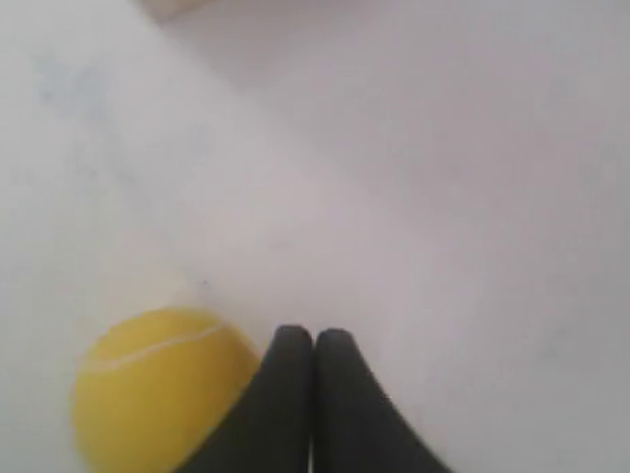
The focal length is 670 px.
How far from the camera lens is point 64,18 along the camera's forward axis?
0.723 feet

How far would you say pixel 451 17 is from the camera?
0.763 feet

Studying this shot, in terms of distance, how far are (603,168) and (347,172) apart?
0.302ft

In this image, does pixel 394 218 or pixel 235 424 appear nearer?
pixel 235 424

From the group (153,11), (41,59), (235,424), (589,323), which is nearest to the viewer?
(235,424)

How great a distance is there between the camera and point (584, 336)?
24.6 cm

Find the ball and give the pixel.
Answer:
(159,395)

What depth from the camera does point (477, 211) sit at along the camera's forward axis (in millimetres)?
239

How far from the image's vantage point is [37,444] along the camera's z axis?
234mm

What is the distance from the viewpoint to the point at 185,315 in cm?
22.4

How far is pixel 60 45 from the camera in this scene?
221 millimetres

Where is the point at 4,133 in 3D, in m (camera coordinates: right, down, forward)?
(-0.102, -0.034, 0.222)

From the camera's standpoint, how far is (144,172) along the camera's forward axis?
22.8 cm

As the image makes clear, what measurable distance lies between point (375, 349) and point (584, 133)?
10.7 centimetres

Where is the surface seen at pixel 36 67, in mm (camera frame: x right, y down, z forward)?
(-92, -56, 221)

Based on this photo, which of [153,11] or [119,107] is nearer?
[153,11]

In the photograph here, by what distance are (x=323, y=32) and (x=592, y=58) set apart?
0.097 meters

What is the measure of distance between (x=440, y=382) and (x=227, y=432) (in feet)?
0.562
